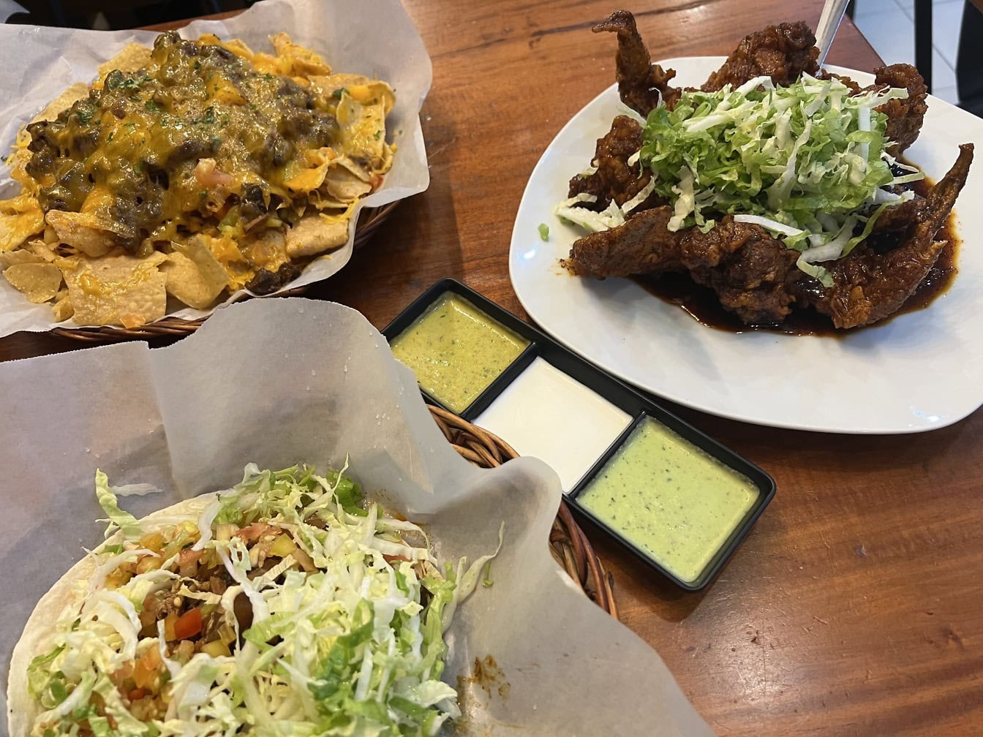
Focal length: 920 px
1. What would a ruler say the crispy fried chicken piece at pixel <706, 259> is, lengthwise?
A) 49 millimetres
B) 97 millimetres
B
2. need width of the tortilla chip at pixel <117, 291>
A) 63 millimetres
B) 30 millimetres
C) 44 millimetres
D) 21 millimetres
C
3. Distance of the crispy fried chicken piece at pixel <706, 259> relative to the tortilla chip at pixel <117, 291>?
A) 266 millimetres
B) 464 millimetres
A
